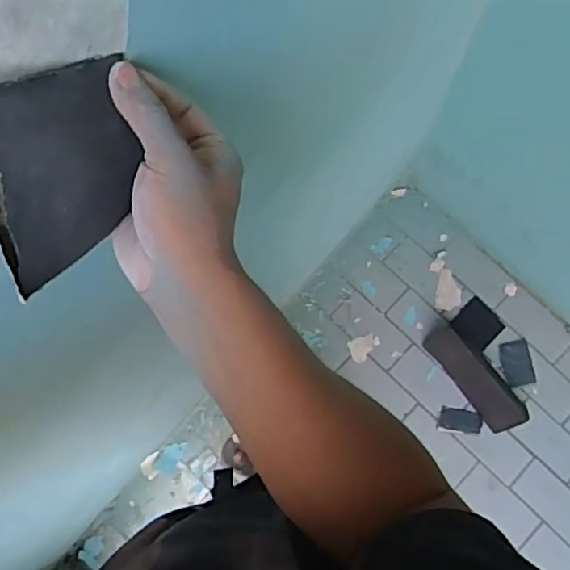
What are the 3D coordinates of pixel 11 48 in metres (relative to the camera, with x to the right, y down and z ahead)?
(-0.127, -0.110, 0.278)

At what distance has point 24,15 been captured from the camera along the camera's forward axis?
27.4cm

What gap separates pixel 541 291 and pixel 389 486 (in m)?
1.26

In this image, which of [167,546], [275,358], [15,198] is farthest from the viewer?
[167,546]

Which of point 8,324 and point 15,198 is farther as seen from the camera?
point 8,324

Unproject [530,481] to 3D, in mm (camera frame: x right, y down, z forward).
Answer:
(588, 472, 1439)

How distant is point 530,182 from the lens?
144.7cm

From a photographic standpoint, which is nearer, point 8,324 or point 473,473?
point 8,324

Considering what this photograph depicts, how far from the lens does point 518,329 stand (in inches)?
60.22

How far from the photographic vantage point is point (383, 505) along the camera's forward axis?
0.37 m

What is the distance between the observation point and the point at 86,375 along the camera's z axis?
703mm

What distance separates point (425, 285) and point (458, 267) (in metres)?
0.10

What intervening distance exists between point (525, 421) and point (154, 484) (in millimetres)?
901

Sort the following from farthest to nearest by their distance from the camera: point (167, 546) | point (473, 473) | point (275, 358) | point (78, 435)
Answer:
point (473, 473) > point (78, 435) > point (167, 546) > point (275, 358)

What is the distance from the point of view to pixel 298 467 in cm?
38.3

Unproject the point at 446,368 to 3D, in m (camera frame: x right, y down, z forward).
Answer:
(0.401, 0.208, 1.493)

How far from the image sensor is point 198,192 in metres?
0.34

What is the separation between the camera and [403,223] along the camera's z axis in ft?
5.22

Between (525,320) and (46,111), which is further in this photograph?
(525,320)

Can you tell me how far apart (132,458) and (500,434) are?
0.88 meters

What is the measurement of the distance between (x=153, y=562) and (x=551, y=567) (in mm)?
1322

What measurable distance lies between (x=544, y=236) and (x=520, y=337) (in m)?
0.27

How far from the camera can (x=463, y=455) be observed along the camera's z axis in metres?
1.47
